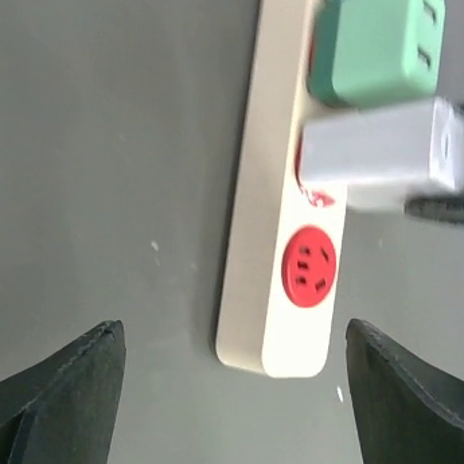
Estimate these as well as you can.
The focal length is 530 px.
Q: If someone behind the camera can't find the green charger, should I say check to the left or right of the cream power strip?
A: right
Q: If x increases rightward in the image, is the image x of the cream power strip minus the image x of the green charger negative or positive?
A: negative
Q: Zoomed in at the top of this image and scrolling down, which of the green charger or the cream power strip comes into view first?
A: the green charger
